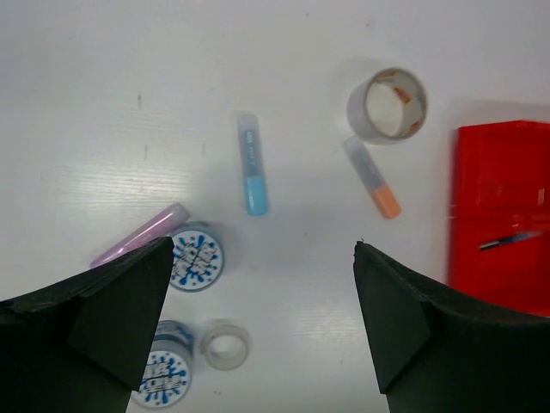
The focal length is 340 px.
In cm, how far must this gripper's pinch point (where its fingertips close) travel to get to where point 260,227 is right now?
26.3

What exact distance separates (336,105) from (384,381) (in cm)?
37.0

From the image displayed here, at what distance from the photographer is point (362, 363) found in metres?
0.453

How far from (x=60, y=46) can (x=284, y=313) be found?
0.393 meters

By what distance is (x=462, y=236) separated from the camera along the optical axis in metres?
0.440

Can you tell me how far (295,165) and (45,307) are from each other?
1.183 feet

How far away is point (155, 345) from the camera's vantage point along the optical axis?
33.4 cm

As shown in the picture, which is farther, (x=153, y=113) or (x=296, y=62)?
(x=296, y=62)

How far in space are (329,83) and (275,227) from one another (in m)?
0.192

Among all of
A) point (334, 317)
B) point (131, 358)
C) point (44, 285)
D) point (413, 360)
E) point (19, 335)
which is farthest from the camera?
point (334, 317)

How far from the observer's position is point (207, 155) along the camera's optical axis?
0.394m

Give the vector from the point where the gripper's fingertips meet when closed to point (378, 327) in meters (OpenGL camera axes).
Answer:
(0.041, -0.023, 0.036)

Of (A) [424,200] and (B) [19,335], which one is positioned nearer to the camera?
(B) [19,335]

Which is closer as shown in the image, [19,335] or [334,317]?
[19,335]

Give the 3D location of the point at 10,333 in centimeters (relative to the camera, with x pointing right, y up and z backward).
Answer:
(-4.6, -2.2, -5.8)

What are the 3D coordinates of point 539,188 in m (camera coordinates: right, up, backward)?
(0.393, 0.031, -0.497)

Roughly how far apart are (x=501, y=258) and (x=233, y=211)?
0.399m

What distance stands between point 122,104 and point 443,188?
16.63 inches

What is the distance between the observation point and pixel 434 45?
1.473ft

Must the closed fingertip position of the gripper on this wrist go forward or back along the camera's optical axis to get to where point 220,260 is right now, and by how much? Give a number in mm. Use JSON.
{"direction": "forward", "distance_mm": 186}

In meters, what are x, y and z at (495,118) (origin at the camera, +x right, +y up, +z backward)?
(0.315, 0.130, -0.477)

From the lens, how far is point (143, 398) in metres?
0.326

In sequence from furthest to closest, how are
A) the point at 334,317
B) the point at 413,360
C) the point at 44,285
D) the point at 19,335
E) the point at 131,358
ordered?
the point at 334,317, the point at 44,285, the point at 131,358, the point at 413,360, the point at 19,335

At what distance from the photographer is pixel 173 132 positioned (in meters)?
0.384

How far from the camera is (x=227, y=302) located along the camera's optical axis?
0.408 metres

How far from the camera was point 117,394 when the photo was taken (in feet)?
0.324

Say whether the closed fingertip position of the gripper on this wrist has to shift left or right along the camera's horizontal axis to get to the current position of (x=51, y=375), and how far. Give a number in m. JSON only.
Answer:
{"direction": "left", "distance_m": 0.041}
